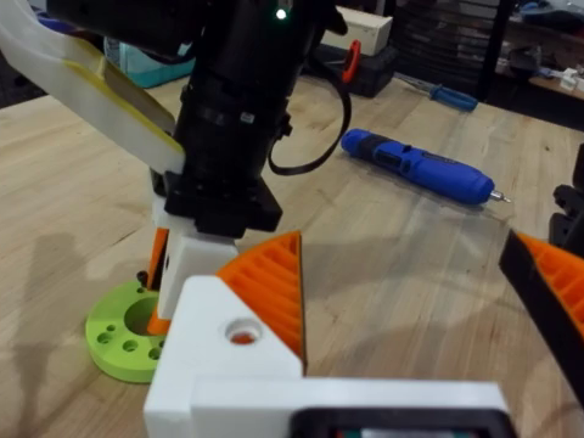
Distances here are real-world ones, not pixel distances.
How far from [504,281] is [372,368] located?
0.620 ft

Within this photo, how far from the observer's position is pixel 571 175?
26.64 inches

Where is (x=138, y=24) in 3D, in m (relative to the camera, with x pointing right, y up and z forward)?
(-0.074, 0.093, 0.215)

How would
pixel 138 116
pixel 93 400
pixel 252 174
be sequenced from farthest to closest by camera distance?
pixel 93 400 > pixel 252 174 > pixel 138 116

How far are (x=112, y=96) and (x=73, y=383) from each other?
19.4 cm

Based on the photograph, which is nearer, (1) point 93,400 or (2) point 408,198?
(1) point 93,400

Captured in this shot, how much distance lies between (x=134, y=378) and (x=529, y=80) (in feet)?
5.627

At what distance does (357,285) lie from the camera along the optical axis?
0.409 metres

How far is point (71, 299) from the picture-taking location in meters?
0.353

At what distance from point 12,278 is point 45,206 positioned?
0.104 meters

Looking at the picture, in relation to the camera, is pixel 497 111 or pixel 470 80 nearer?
pixel 497 111

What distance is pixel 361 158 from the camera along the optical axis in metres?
0.616

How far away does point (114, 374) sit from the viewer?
29.7cm

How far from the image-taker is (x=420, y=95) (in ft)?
2.970

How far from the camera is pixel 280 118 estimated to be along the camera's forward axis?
257mm

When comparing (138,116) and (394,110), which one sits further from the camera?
(394,110)

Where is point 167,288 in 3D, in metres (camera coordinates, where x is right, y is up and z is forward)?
(-0.075, -0.042, 0.266)

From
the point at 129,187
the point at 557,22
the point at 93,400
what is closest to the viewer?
the point at 93,400

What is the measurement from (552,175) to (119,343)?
648 millimetres

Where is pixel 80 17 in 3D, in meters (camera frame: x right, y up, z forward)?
(-0.096, 0.092, 0.205)

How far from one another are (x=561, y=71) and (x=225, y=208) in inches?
71.52

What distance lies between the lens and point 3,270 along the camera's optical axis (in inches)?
14.55

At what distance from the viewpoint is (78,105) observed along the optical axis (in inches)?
8.56
